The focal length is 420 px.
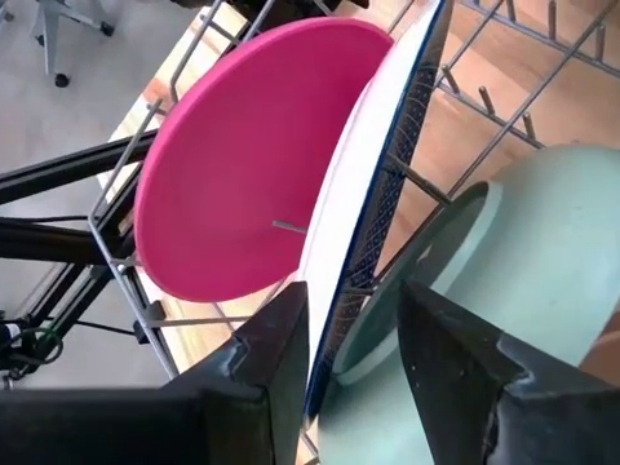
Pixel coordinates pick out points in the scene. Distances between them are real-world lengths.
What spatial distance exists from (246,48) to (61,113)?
7.940 feet

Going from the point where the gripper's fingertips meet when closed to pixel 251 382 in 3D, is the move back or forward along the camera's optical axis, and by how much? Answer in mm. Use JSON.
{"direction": "back", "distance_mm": 51}

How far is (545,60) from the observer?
1.037 ft

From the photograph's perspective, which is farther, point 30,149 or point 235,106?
point 30,149

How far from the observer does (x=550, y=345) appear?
0.364 feet

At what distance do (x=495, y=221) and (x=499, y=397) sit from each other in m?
0.10

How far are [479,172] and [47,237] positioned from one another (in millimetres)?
460

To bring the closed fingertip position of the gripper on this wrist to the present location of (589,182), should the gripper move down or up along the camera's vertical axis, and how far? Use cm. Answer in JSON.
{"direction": "up", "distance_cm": 3.5}

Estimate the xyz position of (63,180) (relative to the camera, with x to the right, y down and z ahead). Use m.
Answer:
(-0.249, -0.053, 0.423)

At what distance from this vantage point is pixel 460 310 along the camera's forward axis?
85 millimetres

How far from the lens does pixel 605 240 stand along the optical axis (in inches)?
4.67

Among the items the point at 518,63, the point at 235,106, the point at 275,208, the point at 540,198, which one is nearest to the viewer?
the point at 540,198

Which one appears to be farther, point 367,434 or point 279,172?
point 279,172

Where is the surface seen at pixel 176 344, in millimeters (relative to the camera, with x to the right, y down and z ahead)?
(-158, 132, 496)

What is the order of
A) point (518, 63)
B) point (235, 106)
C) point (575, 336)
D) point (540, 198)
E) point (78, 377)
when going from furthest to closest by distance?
point (78, 377), point (518, 63), point (235, 106), point (540, 198), point (575, 336)

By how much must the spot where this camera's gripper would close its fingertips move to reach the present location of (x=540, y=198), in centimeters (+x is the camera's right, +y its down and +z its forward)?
(6.7, -3.0, 3.2)

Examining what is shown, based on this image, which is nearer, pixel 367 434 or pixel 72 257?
pixel 367 434

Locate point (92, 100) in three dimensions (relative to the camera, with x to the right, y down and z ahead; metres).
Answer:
(-1.052, -0.640, 2.017)

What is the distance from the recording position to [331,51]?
0.649 ft

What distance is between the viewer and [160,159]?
18.6 cm

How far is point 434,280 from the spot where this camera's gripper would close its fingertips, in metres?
0.06

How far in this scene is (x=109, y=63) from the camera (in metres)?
1.98

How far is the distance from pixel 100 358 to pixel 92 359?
5.6cm

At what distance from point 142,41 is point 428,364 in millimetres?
2124

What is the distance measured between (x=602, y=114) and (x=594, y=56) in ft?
0.14

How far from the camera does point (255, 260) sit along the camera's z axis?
0.28m

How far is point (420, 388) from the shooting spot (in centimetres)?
8.9
